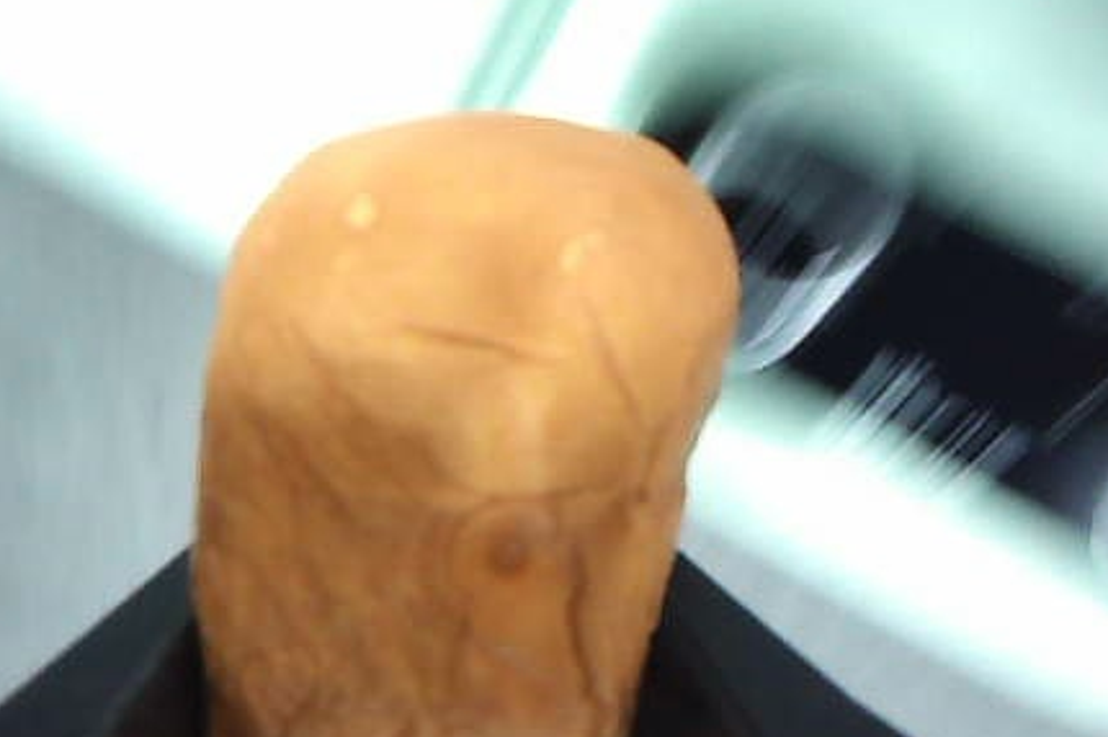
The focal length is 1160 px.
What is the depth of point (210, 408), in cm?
10.0
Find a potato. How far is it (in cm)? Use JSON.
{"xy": [459, 493], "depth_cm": 8.8}
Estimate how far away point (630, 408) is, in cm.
8.8
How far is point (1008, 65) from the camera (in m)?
0.193
